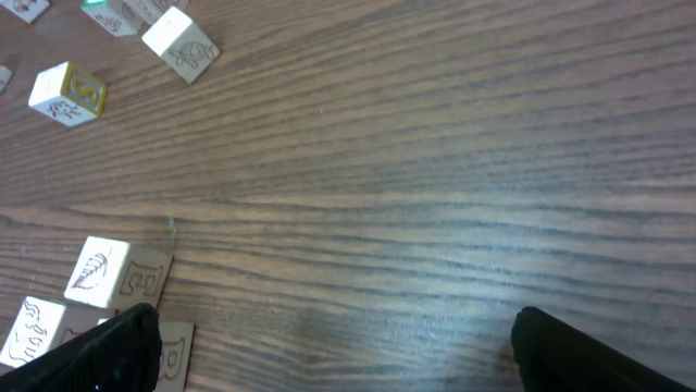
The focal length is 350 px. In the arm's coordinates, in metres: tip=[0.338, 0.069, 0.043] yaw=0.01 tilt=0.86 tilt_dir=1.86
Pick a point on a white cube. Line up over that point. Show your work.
White cube: at (51, 321)
Spot straight below the gripper: (386, 328)
Offset right in the image ≈ -0.156 m
Offset up in the image ≈ 0.002 m
Image right, in the arm's axes = (cos(yaw), sin(yaw)) = (cos(0.01), sin(0.01)) = (1.000, 0.010)
Image up, in the arm's axes = (-sin(yaw), cos(yaw)) = (-0.010, 1.000)
Move = offset right × image right + offset up × image up = -0.156 × (1.000, 0.010) + 0.002 × (-0.010, 1.000) = (-0.156, 0.000) m
New position = tip + move = (0.338, 0.069) + (-0.156, 0.000) = (0.182, 0.069) m
Distance to move = √((-0.156)² + 0.000²) = 0.156 m
Lined up to begin with (within 0.02 m)? 0.156 ≥ 0.02, so no
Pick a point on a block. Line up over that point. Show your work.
Block: at (69, 93)
Spot straight below the gripper: (386, 328)
Offset right in the image ≈ -0.217 m
Offset up in the image ≈ 0.154 m
Image right, in the arm's axes = (cos(yaw), sin(yaw)) = (cos(0.01), sin(0.01)) = (1.000, 0.010)
Image up, in the arm's axes = (-sin(yaw), cos(yaw)) = (-0.010, 1.000)
Move = offset right × image right + offset up × image up = -0.217 × (1.000, 0.010) + 0.154 × (-0.010, 1.000) = (-0.219, 0.152) m
New position = tip + move = (0.338, 0.069) + (-0.219, 0.152) = (0.119, 0.221) m
Distance to move = √((-0.219)² + 0.152²) = 0.267 m
Lined up to begin with (within 0.02 m)? 0.267 ≥ 0.02, so no
